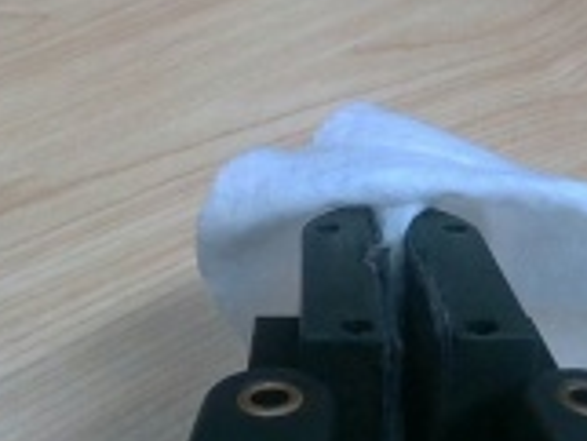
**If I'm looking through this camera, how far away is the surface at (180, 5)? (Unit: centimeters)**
23.4 centimeters

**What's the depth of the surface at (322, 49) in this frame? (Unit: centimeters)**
22.8 centimeters

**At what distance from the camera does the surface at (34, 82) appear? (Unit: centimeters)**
20.7 centimeters

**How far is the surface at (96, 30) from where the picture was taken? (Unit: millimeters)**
222 millimeters

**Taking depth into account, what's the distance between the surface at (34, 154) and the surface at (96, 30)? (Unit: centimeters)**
5.0 centimeters

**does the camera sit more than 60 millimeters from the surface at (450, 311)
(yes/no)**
yes

